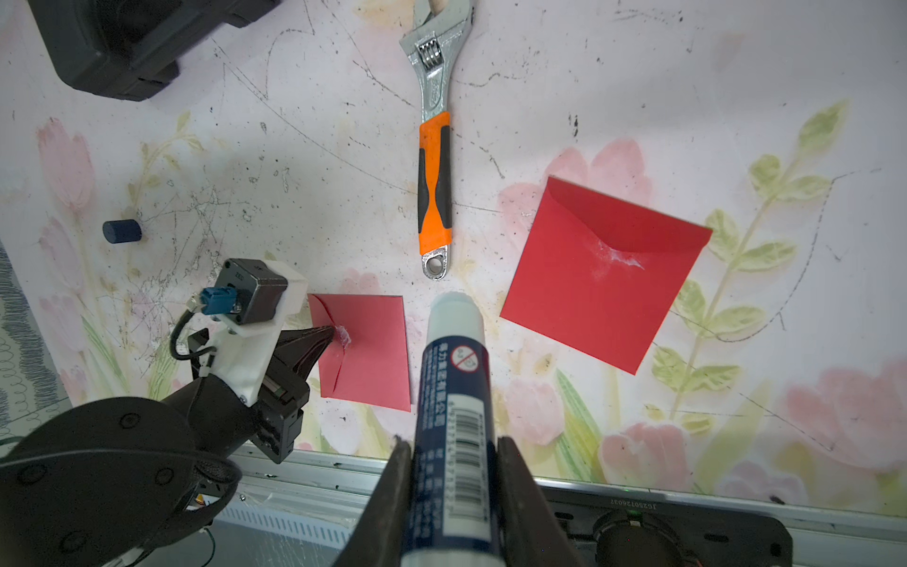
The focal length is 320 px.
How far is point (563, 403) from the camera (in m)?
0.268
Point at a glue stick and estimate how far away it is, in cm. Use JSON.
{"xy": [451, 536], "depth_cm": 6.3}
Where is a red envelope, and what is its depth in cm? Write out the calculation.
Position in the image: (609, 256)
Edge pixels: (578, 350), (631, 203)
Size in pixels = √((631 - 578)² + (350 - 203)²) = 156 px
Actual size ≈ 10.9 cm
Depth = focal length × actual size / size in pixels = 320 × 10.9 / 156 = 22.4 cm
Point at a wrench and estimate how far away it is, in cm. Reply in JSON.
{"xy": [432, 44], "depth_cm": 22.5}
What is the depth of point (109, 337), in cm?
46.9
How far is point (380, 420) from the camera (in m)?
0.337
